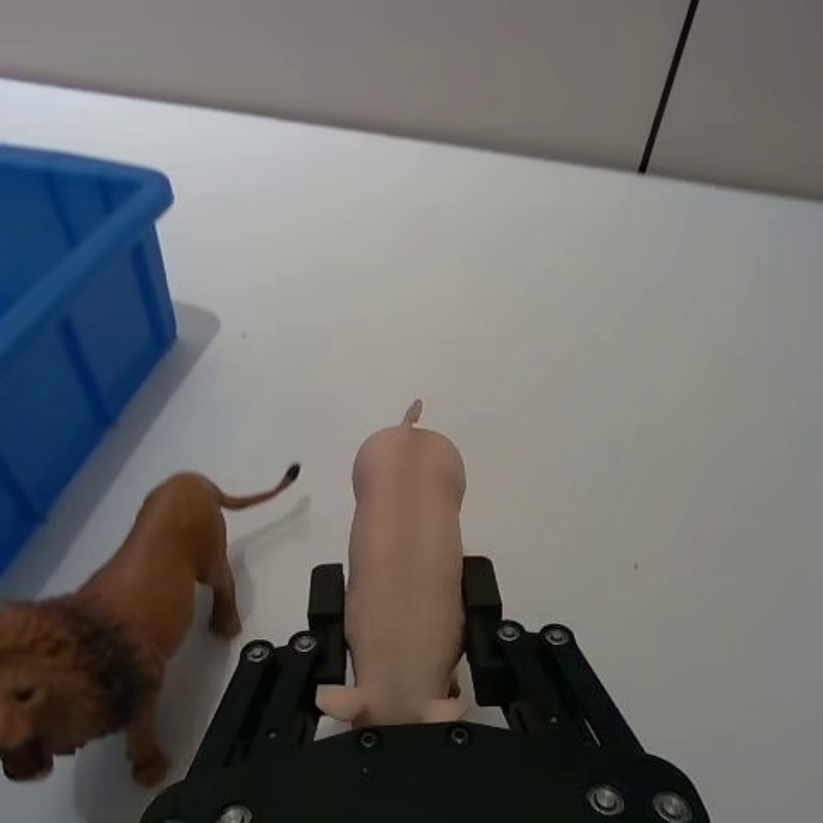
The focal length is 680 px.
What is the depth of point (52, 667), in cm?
12.8
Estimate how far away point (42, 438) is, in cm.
21.9
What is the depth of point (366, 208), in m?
0.385
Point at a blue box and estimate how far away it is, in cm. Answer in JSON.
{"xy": [9, 395], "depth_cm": 19.8}
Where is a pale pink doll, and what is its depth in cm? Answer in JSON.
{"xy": [407, 540], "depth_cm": 15.8}
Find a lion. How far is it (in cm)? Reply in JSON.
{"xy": [95, 636], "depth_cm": 13.8}
